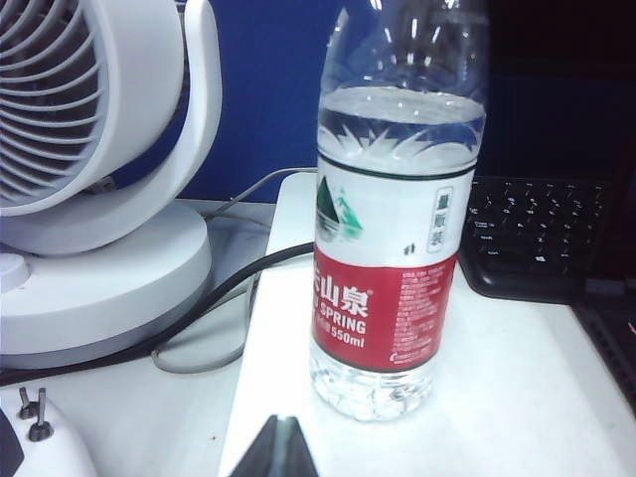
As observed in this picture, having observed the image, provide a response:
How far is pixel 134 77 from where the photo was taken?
25.8 cm

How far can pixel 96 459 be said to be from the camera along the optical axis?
0.811 feet

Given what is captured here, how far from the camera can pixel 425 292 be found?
0.18 m

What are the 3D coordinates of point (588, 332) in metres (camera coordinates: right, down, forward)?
(0.160, 0.057, 0.278)

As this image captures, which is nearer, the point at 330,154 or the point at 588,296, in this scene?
the point at 330,154

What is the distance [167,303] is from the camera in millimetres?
328

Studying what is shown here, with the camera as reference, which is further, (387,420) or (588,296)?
(588,296)

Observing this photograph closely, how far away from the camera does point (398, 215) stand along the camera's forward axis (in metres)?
0.16

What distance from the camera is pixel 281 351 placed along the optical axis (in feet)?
0.83

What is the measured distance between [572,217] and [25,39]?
39.5cm

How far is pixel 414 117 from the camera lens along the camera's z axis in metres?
0.15

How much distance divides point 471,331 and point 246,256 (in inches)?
9.29

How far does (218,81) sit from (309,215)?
0.447 feet

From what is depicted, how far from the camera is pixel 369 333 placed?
18.8 centimetres

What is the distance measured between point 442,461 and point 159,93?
0.864ft

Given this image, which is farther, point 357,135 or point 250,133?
point 250,133

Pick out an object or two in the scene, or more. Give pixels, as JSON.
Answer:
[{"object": "water bottle", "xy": [393, 239]}]

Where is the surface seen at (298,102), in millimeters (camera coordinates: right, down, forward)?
(-31, -151, 497)
